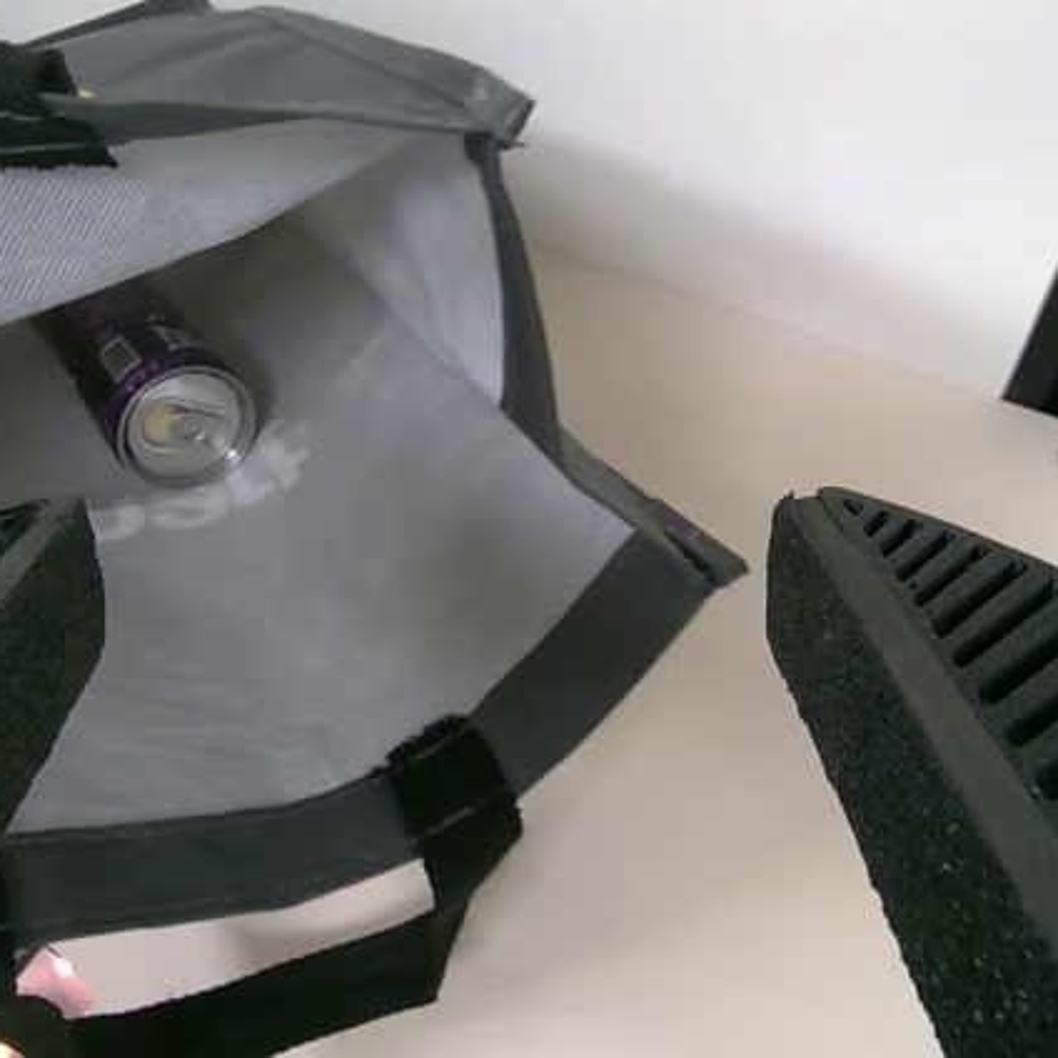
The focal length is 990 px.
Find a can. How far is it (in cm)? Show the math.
Position in the image: (173, 410)
Edge pixels: (96, 418), (209, 350)
Size in the image = √((209 - 96)² + (418 - 350)²) = 132 px
Physical size ≈ 5.1 cm
Distance from the camera = focal length × physical size / size in the image = 990 × 5.1 / 132 = 38.2 cm
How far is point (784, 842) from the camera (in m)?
0.328
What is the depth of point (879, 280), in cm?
41.4
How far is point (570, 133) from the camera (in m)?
0.443
